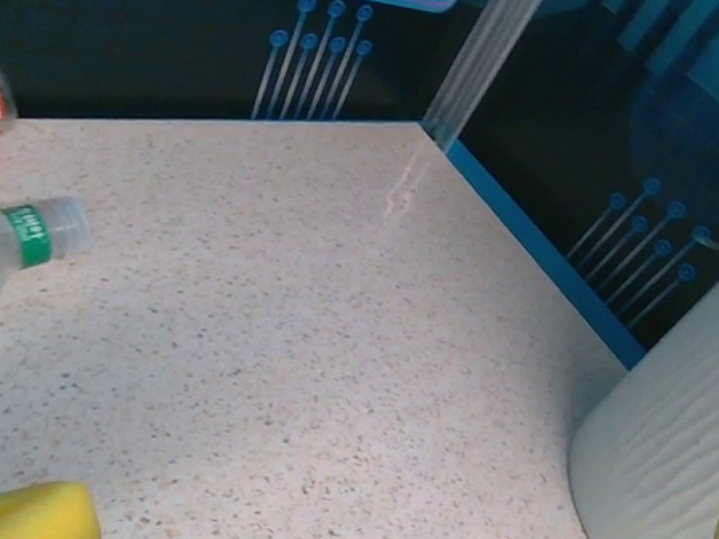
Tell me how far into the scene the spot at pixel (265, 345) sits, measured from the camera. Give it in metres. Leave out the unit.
0.471
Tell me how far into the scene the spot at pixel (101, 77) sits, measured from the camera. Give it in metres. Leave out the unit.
0.564
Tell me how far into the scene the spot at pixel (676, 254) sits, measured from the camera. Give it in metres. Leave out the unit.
0.647
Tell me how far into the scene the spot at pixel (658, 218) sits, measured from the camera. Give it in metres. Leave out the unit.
0.656
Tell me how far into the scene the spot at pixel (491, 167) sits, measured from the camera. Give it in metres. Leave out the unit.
0.822
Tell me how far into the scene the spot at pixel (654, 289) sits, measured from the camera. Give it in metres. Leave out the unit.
0.672
